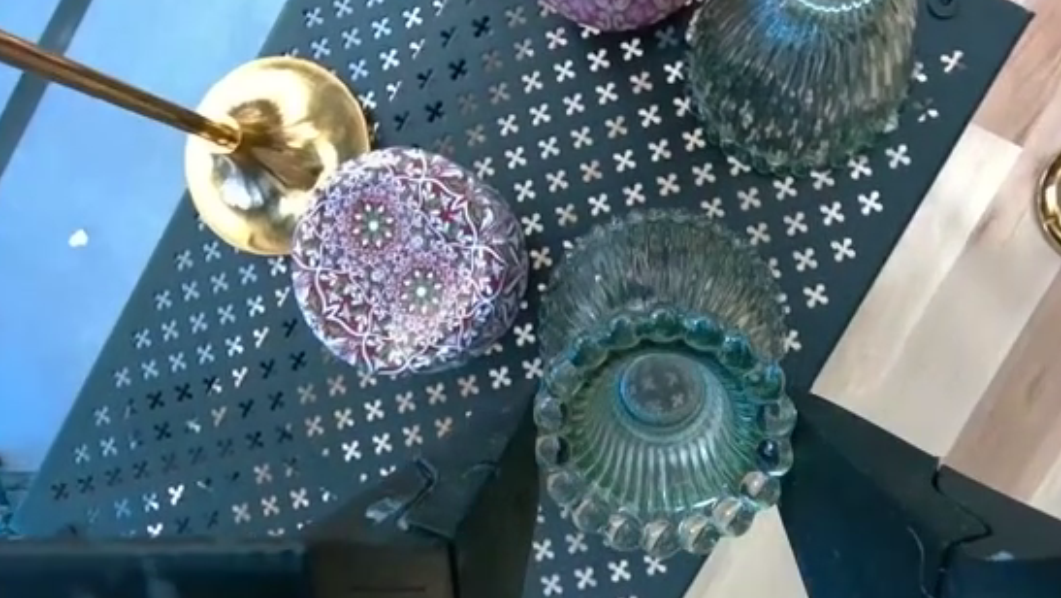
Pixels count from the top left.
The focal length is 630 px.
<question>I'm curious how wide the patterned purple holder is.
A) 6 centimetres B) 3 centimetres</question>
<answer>A) 6 centimetres</answer>
